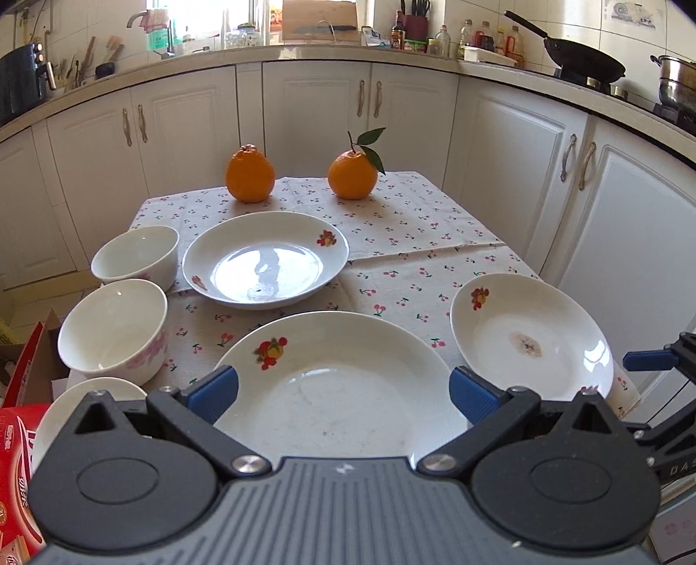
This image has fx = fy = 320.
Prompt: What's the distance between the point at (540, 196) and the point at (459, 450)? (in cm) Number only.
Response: 100.0

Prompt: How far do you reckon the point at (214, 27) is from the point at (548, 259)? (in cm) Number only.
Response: 163.9

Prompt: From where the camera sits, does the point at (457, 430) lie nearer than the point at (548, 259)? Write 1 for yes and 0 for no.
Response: 1

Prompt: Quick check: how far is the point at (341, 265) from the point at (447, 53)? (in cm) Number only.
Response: 137.8

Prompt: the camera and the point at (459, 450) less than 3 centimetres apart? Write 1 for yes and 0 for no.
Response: 0

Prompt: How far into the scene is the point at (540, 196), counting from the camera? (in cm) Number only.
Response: 82.0

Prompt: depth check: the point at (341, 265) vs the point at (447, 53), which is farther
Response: point at (447, 53)

